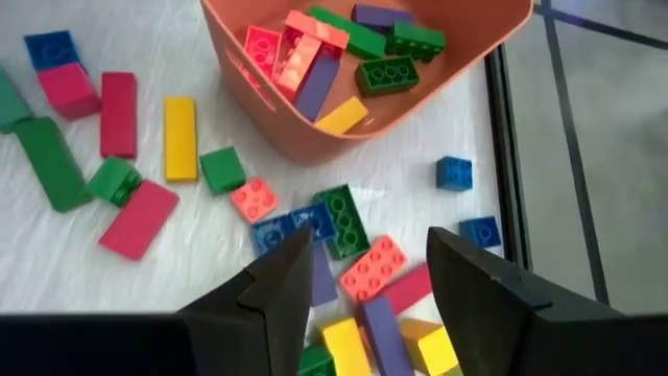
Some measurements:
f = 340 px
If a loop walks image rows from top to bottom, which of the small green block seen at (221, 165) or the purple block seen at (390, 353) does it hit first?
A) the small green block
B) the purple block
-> A)
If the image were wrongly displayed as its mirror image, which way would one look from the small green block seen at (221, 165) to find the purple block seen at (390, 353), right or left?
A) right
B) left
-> B)
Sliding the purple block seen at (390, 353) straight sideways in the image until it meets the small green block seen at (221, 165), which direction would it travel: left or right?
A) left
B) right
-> A)
